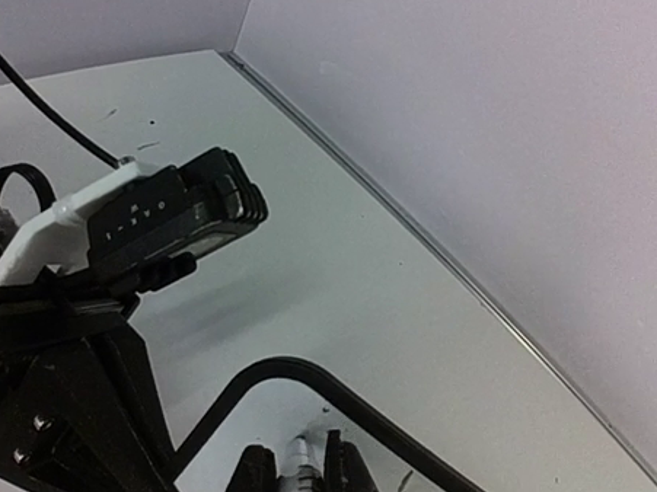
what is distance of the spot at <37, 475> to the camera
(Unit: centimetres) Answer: About 14.4 centimetres.
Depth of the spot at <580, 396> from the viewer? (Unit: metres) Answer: I'd estimate 0.467 metres.
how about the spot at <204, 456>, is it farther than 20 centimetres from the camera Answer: no
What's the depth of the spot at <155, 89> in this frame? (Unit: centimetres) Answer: The spot at <155, 89> sits about 52.8 centimetres away.
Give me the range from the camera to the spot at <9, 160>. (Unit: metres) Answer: Estimated at 0.379 metres.
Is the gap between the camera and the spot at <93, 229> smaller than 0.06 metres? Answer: no
